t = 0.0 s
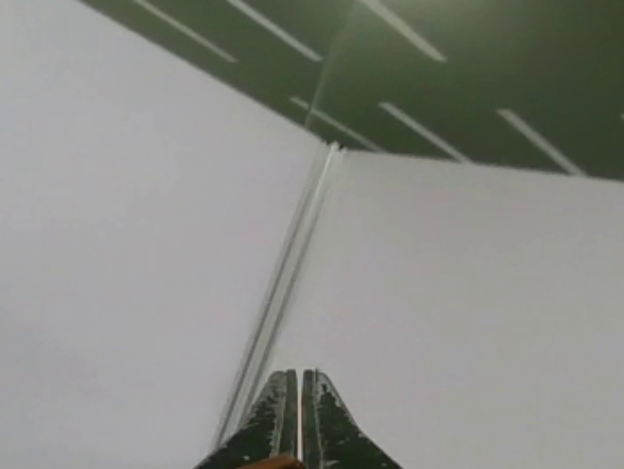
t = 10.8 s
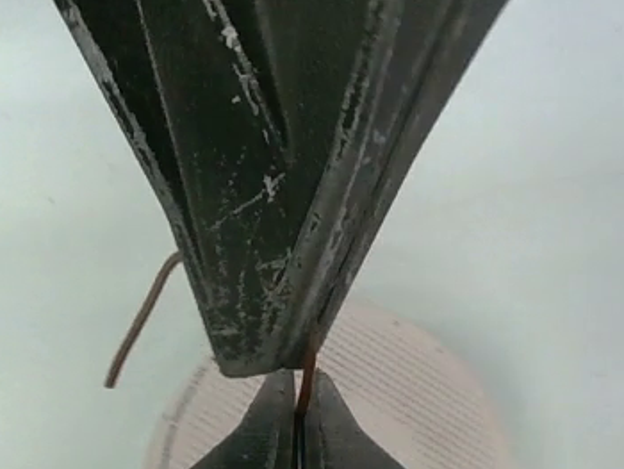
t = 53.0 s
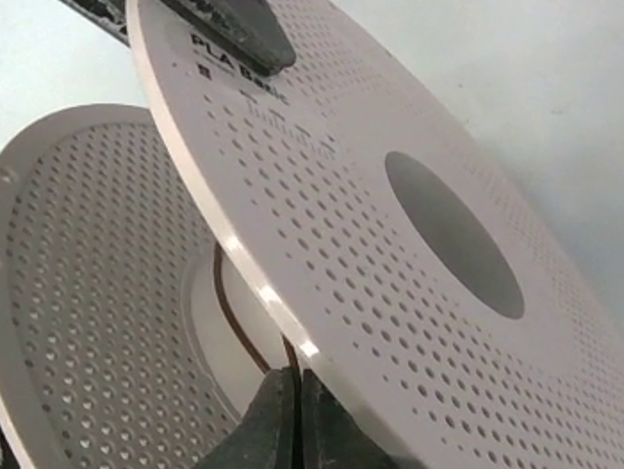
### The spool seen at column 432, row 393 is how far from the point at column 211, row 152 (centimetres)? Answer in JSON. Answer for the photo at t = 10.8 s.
{"estimate_cm": 30.6}

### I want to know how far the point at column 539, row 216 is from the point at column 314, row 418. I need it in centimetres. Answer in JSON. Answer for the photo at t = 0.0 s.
{"estimate_cm": 66.7}

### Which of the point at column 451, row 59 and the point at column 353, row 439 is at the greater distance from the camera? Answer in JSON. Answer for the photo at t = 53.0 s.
{"estimate": "point at column 451, row 59"}

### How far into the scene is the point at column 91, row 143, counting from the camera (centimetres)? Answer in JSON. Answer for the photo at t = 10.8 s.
{"estimate_cm": 44.9}

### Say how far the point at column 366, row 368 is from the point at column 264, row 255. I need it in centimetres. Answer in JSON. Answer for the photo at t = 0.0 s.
{"estimate_cm": 22.4}

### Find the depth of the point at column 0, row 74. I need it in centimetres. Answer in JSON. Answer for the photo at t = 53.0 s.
{"estimate_cm": 39.1}

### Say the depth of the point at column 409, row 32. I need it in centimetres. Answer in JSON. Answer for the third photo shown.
{"estimate_cm": 35.1}

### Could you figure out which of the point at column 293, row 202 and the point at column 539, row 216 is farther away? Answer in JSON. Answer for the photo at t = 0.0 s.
{"estimate": "point at column 293, row 202"}

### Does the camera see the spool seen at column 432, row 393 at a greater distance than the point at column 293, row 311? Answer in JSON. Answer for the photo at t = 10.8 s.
{"estimate": true}

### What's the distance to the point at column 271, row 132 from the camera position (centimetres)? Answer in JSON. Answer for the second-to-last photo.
{"estimate_cm": 9.9}

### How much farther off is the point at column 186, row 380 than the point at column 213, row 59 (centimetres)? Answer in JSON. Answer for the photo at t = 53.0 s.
{"estimate_cm": 3.3}

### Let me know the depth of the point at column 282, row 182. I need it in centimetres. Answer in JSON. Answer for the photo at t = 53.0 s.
{"estimate_cm": 12.8}

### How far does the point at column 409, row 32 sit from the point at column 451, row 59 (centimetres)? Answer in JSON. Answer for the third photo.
{"estimate_cm": 2.6}

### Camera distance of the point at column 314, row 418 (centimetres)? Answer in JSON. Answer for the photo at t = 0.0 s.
{"estimate_cm": 11.1}

